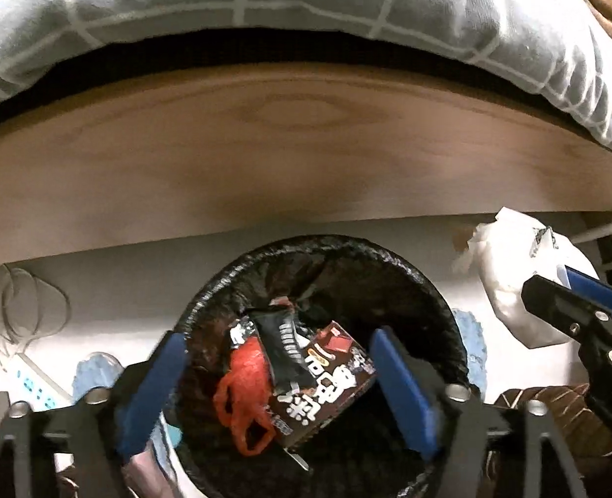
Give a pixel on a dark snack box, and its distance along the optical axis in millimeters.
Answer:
[322,394], 325 millimeters

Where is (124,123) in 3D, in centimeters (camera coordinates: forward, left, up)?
(11.6, 8.4, 6.1)

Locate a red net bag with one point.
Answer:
(245, 394)

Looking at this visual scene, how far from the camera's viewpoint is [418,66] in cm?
12.6

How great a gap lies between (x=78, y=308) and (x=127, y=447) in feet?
1.744

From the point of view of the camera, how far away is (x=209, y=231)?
25.5 cm

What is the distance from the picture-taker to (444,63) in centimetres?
12.8

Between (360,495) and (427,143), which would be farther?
(360,495)

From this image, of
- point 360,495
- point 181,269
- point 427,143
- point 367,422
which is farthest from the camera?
point 181,269

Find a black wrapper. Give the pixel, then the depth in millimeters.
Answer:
(284,344), 316 millimeters

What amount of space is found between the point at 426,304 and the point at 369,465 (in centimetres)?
18.5

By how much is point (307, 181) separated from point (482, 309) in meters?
0.537

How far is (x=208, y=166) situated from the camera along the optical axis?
16.7cm

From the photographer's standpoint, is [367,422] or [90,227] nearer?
[90,227]

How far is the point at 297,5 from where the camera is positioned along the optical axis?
0.072 m

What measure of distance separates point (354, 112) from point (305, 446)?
376mm

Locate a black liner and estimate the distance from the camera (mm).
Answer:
(441,329), 272 mm

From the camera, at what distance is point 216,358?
0.297 m

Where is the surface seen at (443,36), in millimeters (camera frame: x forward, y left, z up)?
(83, -53, 78)

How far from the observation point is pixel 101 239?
0.730 feet

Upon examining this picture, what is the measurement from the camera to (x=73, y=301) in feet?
1.425
